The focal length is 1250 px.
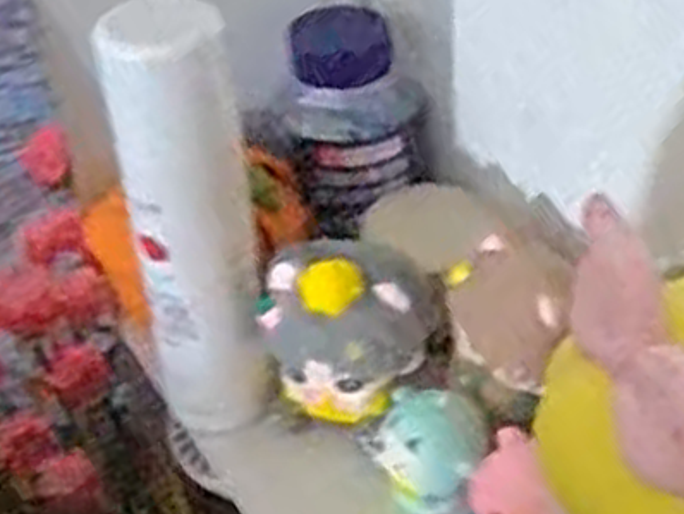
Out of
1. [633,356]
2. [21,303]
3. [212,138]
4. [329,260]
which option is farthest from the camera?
[21,303]

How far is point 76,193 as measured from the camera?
0.548 metres

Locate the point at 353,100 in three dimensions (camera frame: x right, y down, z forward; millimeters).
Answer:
(5, -69, 552)

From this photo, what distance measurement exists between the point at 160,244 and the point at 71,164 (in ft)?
0.303

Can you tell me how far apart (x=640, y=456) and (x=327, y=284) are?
22.0 cm

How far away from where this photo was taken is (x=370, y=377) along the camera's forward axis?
490 mm

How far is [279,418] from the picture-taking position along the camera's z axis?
1.726 feet

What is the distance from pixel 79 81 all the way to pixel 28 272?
0.088m

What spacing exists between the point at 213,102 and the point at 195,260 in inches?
2.94

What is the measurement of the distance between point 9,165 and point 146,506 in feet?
0.680

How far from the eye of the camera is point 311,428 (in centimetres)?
52.6

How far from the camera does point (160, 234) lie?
1.538 ft

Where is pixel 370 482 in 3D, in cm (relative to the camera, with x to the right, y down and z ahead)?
(1.2, 9.4, 52.1)

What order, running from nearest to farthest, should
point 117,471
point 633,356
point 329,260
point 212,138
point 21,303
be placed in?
point 633,356 < point 212,138 < point 329,260 < point 21,303 < point 117,471

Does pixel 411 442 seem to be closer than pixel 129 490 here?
Yes

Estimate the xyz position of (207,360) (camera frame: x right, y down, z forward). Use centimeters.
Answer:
(-5.4, 4.1, 50.6)

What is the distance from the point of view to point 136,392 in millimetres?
617

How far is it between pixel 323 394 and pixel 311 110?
12.9cm

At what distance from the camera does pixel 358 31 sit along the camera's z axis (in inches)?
21.35

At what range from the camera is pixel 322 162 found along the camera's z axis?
56.1 cm

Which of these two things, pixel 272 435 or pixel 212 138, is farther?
pixel 272 435

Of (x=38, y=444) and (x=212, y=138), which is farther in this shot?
(x=38, y=444)

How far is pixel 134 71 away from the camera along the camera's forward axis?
16.62 inches
